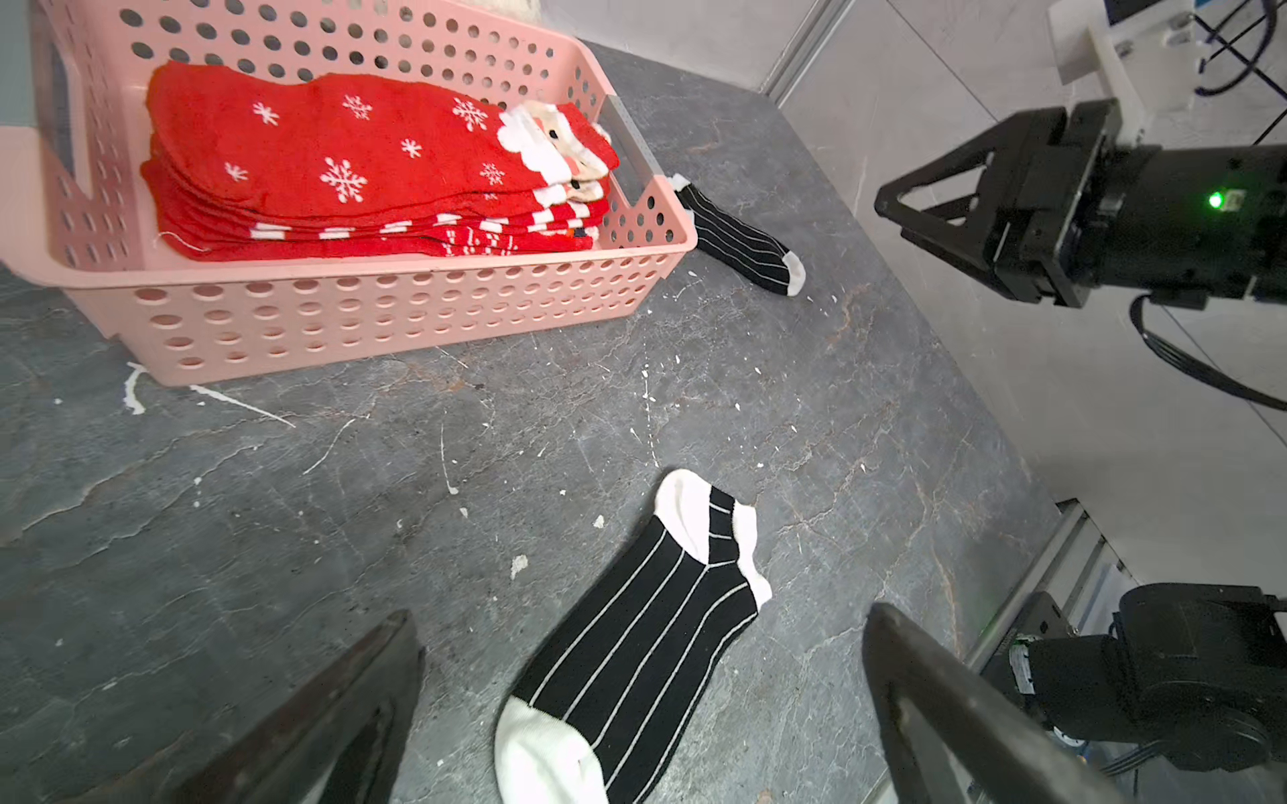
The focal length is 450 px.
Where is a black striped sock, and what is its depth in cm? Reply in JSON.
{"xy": [614, 682], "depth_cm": 22.5}
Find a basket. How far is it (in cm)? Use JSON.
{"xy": [208, 322], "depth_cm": 17.9}
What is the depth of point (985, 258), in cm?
22.0
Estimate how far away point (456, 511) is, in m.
0.236
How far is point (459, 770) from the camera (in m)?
0.190
